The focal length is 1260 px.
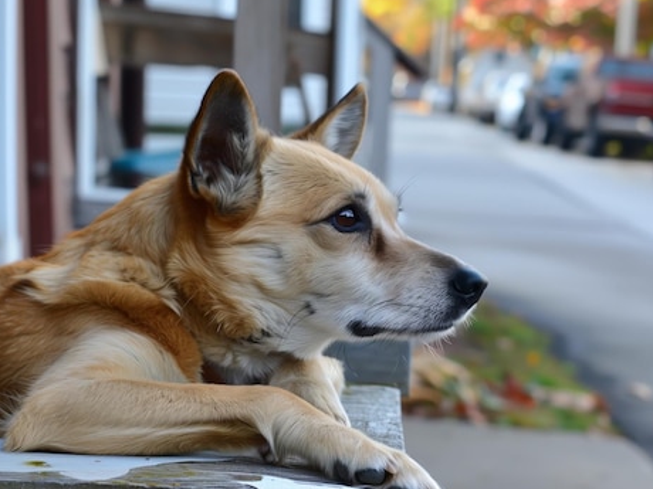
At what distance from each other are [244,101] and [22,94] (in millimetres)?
3076

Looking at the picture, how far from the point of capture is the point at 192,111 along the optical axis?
13402mm

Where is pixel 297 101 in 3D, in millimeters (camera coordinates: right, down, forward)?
(-302, -1490, 13162)

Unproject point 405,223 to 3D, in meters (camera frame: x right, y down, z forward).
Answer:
(0.83, -0.22, 13.25)

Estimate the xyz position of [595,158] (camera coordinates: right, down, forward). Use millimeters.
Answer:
(5957, -1918, 27901)

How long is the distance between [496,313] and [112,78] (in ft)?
10.3

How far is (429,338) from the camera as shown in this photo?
259 centimetres

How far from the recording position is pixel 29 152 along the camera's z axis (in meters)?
5.49

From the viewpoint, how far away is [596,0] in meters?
48.3

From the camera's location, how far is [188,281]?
2.43 meters

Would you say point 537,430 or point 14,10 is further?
point 537,430

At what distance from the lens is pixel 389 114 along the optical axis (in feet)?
31.3

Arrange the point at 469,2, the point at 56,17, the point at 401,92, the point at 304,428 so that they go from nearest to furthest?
the point at 304,428 → the point at 56,17 → the point at 469,2 → the point at 401,92

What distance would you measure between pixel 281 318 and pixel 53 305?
438 mm

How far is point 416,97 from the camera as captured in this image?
261 ft

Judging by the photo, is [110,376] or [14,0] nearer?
[110,376]

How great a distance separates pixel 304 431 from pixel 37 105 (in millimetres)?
3713

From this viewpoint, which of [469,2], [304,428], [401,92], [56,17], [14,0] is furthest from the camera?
[401,92]

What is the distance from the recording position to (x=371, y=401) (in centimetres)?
296

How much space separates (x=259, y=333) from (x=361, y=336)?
23 cm

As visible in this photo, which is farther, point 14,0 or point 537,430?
point 537,430

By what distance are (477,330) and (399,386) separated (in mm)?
4995

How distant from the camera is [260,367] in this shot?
8.41ft
